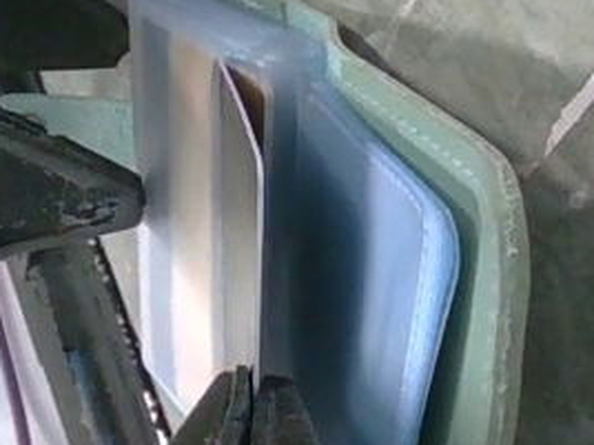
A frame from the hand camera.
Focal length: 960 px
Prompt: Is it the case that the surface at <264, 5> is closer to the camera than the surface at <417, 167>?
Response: nope

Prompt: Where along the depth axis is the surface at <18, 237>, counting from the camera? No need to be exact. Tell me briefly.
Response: Around 21 centimeters.

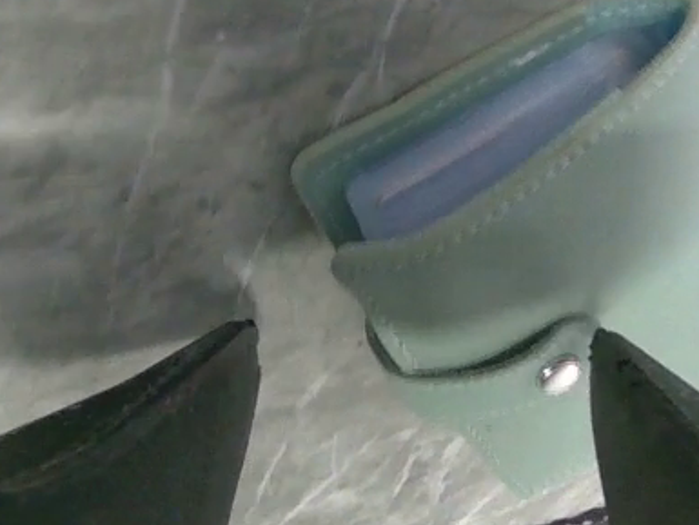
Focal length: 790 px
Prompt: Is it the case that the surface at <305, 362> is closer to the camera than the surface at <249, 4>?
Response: nope

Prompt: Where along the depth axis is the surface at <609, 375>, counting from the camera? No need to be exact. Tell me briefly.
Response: Around 12 centimeters.

